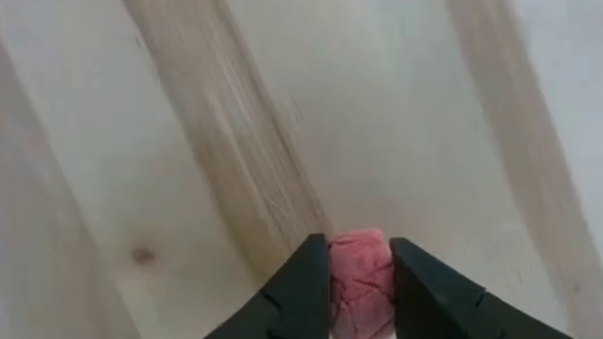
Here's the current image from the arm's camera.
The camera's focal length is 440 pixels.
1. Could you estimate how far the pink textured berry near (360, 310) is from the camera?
9.7 centimeters or so.
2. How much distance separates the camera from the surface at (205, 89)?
About 11.9 centimeters.
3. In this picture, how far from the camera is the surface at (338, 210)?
Roughly 12.3 centimeters.
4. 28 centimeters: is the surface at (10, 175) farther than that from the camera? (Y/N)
N
